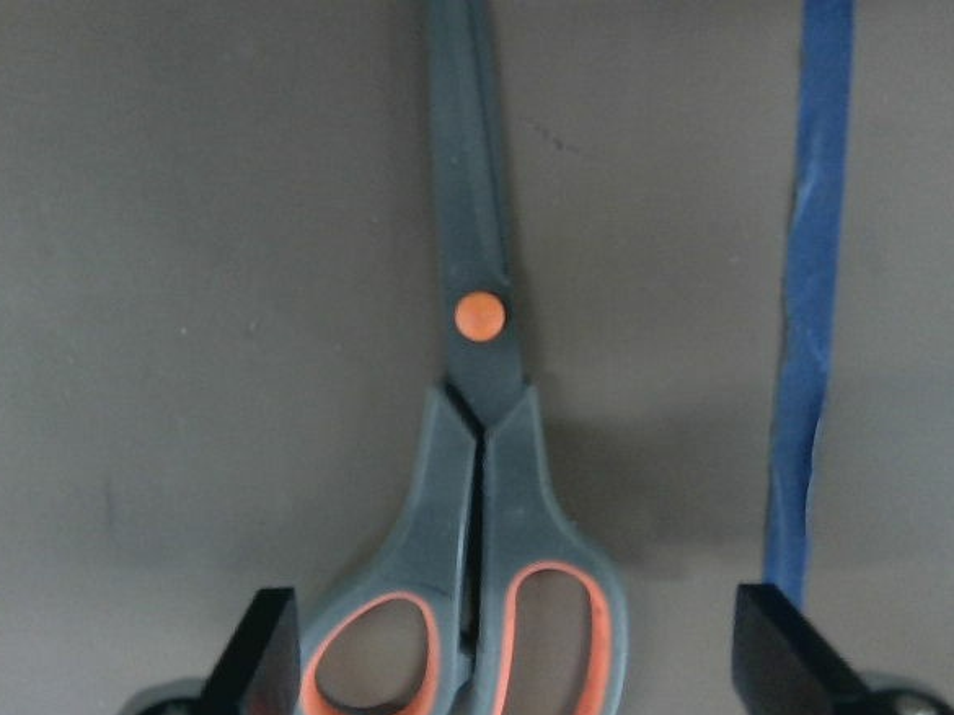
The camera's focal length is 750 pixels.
**Gripper pointing at the scissors at 483,477 with under 0.7 inches of offset from its axis? (Y/N)**
N

**Tell me how much farther the gripper must advance to line up with the scissors at 483,477.**
approximately 0.3 inches

